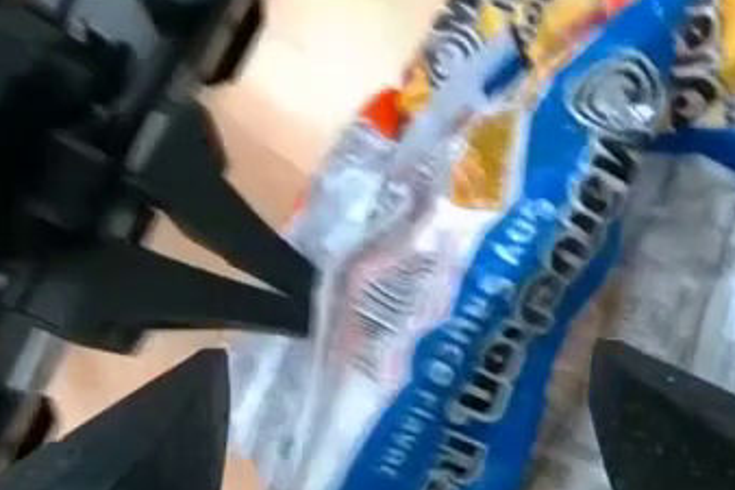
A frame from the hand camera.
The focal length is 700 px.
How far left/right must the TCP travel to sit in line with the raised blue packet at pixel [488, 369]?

1.9 cm to the right

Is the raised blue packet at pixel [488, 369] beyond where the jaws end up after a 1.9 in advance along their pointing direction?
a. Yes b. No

b.

